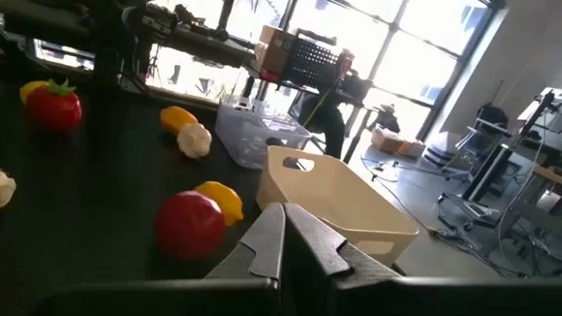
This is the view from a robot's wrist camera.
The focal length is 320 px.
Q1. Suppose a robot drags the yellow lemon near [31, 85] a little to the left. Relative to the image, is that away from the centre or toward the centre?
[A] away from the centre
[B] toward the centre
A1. [A]

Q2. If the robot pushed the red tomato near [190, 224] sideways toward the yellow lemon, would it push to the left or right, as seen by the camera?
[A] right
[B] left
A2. [B]

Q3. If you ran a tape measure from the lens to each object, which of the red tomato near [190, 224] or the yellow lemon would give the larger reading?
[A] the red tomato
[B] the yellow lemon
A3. [B]

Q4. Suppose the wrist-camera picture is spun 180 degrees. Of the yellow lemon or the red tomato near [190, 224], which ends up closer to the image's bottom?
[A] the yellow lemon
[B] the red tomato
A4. [A]

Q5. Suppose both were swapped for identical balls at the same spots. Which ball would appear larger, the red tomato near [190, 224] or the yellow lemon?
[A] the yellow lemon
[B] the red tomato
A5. [B]

